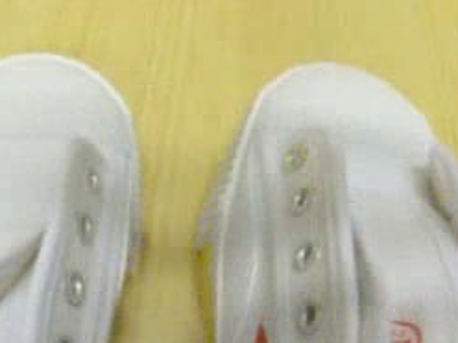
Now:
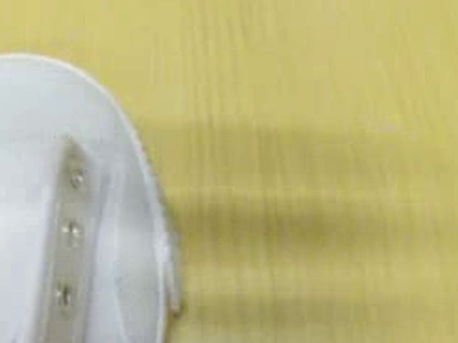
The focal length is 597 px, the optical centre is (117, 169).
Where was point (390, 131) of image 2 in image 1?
out of view
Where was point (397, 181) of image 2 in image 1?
out of view
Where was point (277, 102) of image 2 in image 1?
out of view
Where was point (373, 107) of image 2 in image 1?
out of view
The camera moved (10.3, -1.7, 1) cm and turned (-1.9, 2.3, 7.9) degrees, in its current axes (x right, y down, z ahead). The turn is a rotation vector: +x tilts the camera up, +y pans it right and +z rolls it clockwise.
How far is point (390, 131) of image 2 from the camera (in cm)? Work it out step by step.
Same point in image 1: out of view, so can't triangulate
Depth ≈ 22.6 cm
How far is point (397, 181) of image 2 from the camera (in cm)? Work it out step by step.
Same point in image 1: out of view, so can't triangulate
Depth ≈ 21.4 cm
